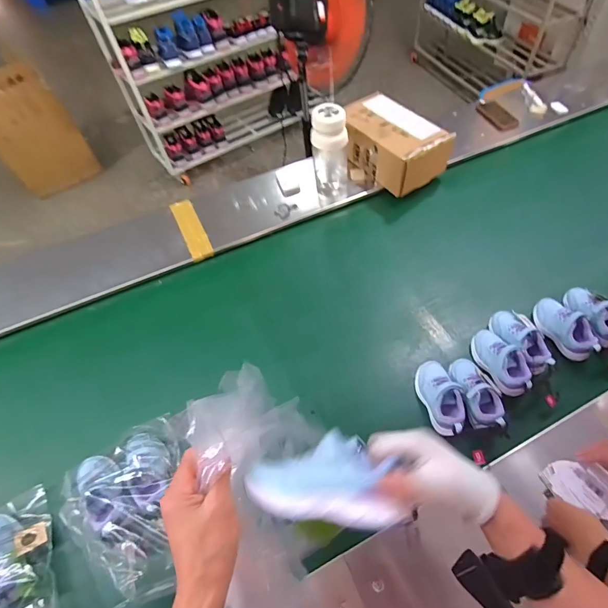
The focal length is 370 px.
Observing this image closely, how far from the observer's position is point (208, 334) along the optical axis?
3.164 ft

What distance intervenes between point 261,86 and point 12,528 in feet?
7.04

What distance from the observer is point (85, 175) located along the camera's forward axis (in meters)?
2.20

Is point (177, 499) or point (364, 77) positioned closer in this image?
point (177, 499)

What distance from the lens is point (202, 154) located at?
7.145ft

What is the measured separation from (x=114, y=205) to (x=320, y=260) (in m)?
1.70

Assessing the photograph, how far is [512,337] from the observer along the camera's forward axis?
76.7cm

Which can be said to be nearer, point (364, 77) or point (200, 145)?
point (200, 145)

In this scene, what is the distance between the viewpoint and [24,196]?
222.4 centimetres

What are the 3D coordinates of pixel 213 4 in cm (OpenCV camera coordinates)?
(-39.0, -132.3, 178.9)

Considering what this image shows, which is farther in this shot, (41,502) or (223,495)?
(41,502)

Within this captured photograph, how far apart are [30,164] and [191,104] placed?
0.89m

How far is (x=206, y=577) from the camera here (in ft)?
0.96

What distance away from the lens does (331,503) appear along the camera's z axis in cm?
31.5

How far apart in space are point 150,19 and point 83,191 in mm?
963

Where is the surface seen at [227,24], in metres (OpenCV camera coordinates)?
(-0.344, -1.292, 1.859)

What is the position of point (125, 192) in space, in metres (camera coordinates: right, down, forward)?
(-0.998, -0.623, 2.255)

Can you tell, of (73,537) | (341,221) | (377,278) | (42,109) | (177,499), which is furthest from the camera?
(42,109)

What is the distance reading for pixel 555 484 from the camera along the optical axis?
23.22 inches

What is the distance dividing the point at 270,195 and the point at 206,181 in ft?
4.60

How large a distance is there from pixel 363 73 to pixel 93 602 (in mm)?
2739

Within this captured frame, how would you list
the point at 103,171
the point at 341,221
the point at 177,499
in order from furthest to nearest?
1. the point at 103,171
2. the point at 341,221
3. the point at 177,499

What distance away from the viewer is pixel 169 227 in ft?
3.51
